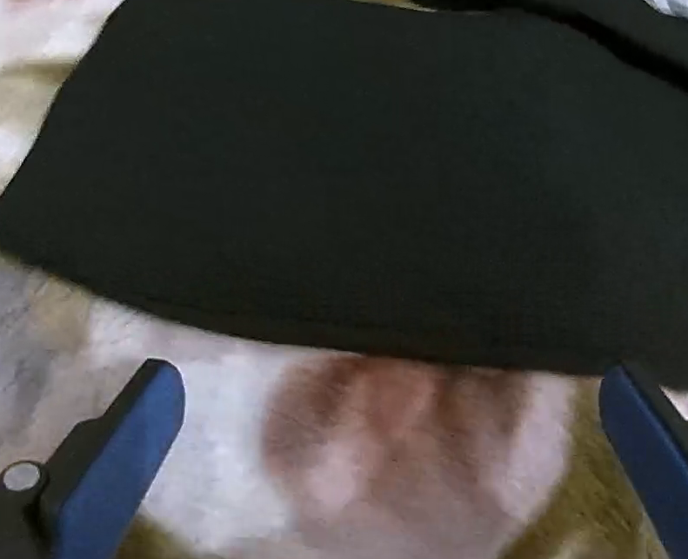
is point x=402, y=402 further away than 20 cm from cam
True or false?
False
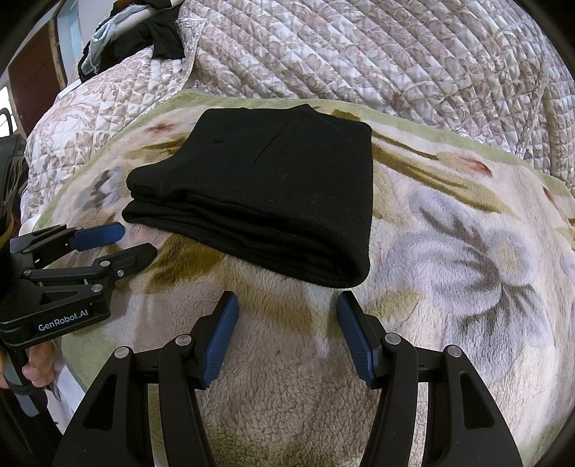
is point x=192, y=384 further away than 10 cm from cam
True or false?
False
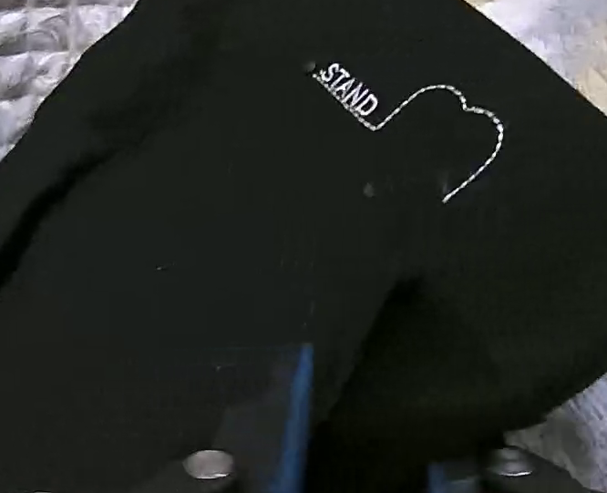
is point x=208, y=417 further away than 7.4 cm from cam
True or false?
True
